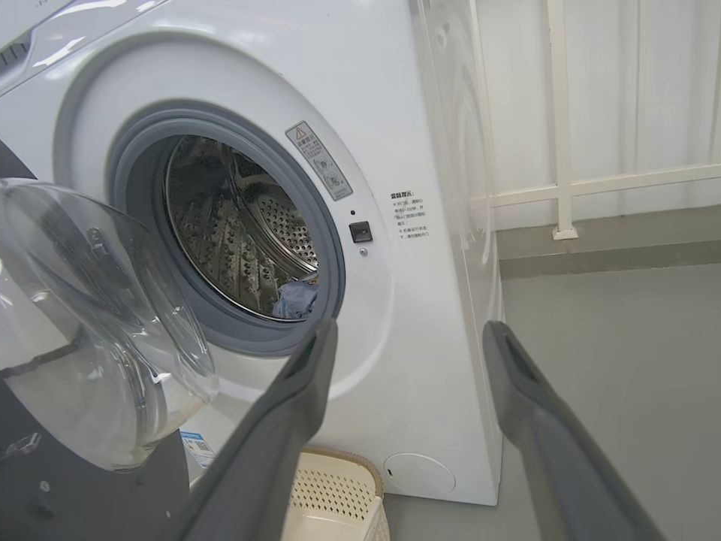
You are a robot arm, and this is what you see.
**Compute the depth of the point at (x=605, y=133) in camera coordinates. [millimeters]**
918

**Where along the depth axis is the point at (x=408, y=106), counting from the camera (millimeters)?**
302

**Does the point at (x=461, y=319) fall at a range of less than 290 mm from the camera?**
no

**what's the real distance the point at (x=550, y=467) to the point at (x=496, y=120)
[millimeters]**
1080

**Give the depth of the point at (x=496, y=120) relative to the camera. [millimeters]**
980

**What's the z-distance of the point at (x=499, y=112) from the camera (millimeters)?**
972

